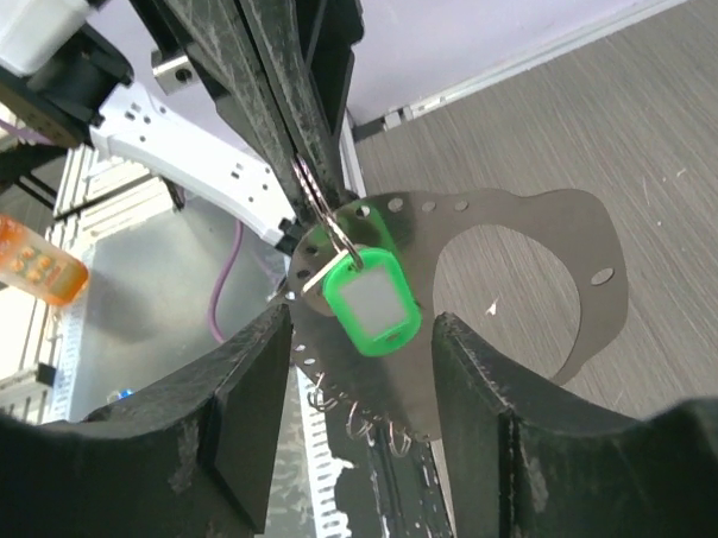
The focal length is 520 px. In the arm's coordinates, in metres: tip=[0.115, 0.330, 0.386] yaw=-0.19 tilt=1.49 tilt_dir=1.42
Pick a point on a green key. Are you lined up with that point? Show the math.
Green key: at (370, 297)
Where the gripper would land if lowered vertically: (359, 321)
Error right in the picture ≈ 0.010 m
Error up in the picture ≈ -0.002 m
Picture right, in the arm's axes = (cos(yaw), sin(yaw)) = (cos(-0.19), sin(-0.19)) = (0.982, -0.189)
Picture up, in the arm's axes = (-sin(yaw), cos(yaw)) = (0.189, 0.982)
Move = error right · picture right + error up · picture up = 0.010 · (0.982, -0.189) + (-0.002) · (0.189, 0.982) = (0.009, -0.004) m
Target = tip + move = (0.115, 0.330) + (0.009, -0.004) = (0.124, 0.326) m
Distance to move = √(0.009² + (-0.004)²) = 0.010 m
Lined up (within 0.02 m)? 0.010 < 0.02, so yes
